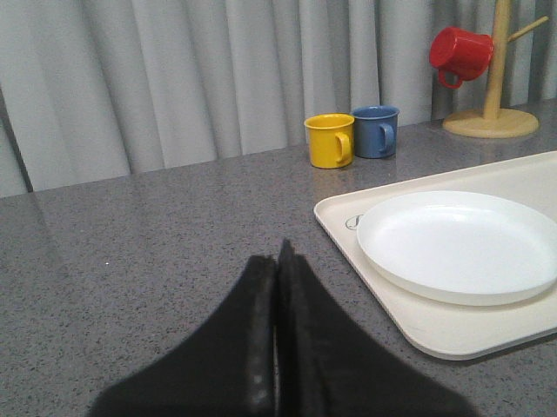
The estimated depth of point 109,129 from the camera is 68.9 cm.
The camera's distance to point 457,280 comes out to 38.1 cm.
How much farther point 398,45 is than point 503,197 from the camera: 24.3 cm.
Of the two, point 63,352 and point 476,98, the one nearest the camera is point 63,352.
The z-distance from the camera to point 323,252 is 44.9 cm.
